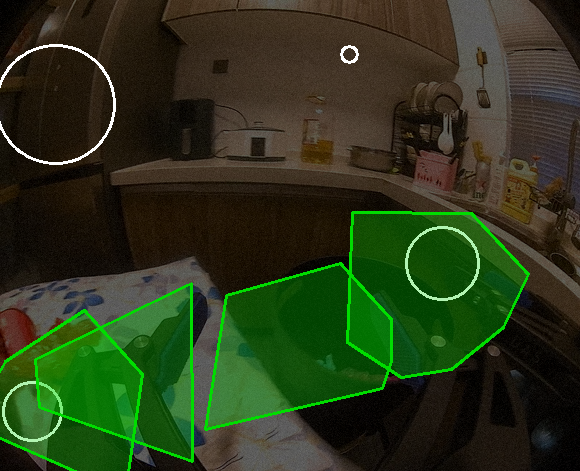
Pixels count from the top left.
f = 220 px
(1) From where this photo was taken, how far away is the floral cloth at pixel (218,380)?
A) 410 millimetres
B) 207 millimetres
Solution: B) 207 millimetres
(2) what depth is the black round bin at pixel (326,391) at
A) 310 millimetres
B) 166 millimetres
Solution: B) 166 millimetres
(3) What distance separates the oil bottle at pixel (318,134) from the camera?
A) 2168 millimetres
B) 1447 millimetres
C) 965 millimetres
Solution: C) 965 millimetres
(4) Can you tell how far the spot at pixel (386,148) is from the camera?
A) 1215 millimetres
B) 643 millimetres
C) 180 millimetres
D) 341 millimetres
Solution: A) 1215 millimetres
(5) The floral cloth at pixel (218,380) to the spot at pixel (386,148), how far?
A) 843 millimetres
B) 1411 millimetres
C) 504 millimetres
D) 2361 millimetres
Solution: B) 1411 millimetres
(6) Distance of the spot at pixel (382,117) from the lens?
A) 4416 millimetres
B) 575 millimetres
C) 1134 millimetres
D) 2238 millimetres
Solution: C) 1134 millimetres
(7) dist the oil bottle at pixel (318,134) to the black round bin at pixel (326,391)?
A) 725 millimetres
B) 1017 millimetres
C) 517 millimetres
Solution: B) 1017 millimetres
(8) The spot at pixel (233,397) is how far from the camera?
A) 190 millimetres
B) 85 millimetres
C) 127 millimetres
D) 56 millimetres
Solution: A) 190 millimetres
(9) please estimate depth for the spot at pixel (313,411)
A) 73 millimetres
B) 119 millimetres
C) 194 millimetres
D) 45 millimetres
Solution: C) 194 millimetres
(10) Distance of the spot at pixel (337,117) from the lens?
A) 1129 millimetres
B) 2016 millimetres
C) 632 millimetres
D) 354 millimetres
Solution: A) 1129 millimetres
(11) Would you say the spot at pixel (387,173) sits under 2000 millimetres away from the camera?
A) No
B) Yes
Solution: B) Yes
